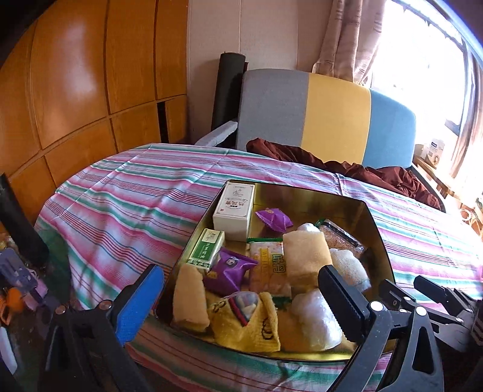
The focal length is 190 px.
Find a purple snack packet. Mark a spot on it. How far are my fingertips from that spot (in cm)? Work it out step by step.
Where the fingertips would meet: pixel (239, 259), depth ≈ 13.1 cm
Purple snack packet: pixel (223, 279), depth ≈ 20.3 cm
Ahead = object depth − fingertip depth = 20.3 − 13.1 = 7.2 cm
Right of the fingertips ≈ -1.9 cm
Down from the fingertips ≈ 4.4 cm
Total distance = √(ahead² + right² + down²) = √(7.2² + (-1.9)² + 4.4²) = 8.6 cm
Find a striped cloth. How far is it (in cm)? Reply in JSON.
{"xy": [131, 210], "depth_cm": 35.3}
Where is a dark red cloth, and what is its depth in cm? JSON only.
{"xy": [395, 178], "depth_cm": 53.4}
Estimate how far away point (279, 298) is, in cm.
19.5
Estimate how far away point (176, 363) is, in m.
0.146
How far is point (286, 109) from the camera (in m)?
0.876
